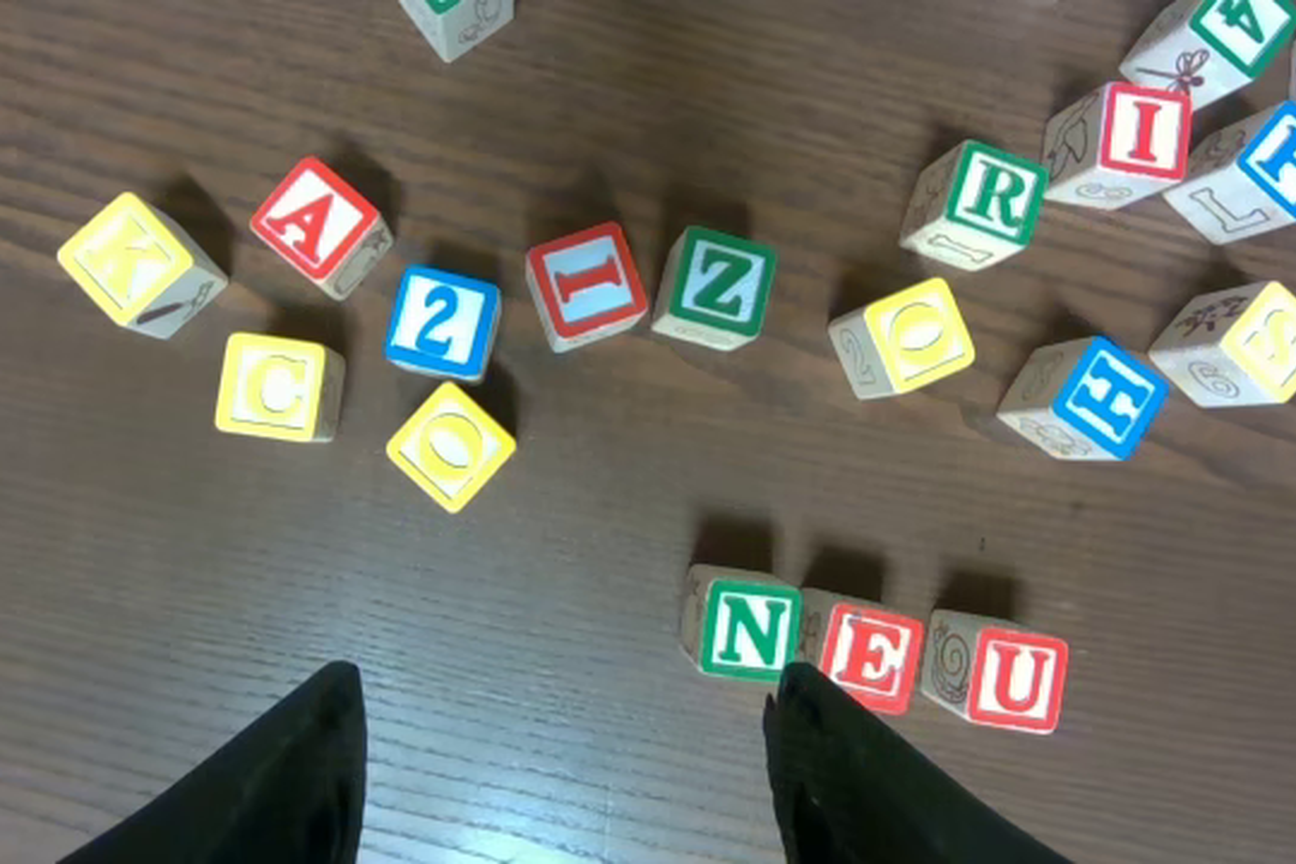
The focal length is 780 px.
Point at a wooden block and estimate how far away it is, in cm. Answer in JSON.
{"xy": [318, 219], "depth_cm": 23.6}
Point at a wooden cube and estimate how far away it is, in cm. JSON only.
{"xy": [973, 214], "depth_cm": 24.9}
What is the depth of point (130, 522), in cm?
26.0
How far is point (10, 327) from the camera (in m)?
0.26
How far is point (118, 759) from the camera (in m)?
0.26
